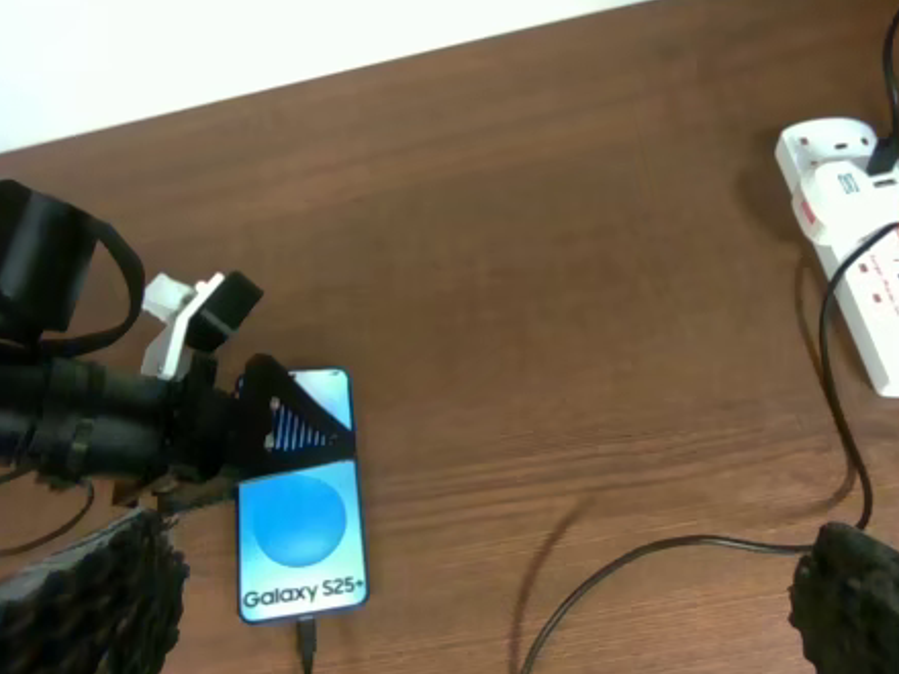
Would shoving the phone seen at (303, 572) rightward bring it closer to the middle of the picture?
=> yes
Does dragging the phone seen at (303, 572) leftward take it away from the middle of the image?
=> yes
